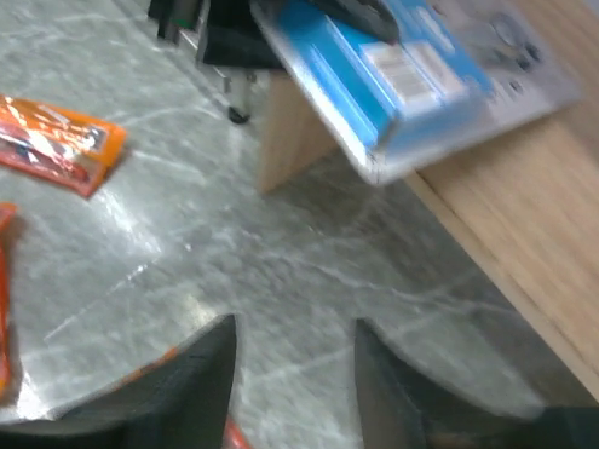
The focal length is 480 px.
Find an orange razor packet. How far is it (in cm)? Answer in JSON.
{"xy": [64, 147], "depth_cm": 43.7}
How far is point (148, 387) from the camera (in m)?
0.09
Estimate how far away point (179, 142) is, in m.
0.48
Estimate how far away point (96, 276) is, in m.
0.43
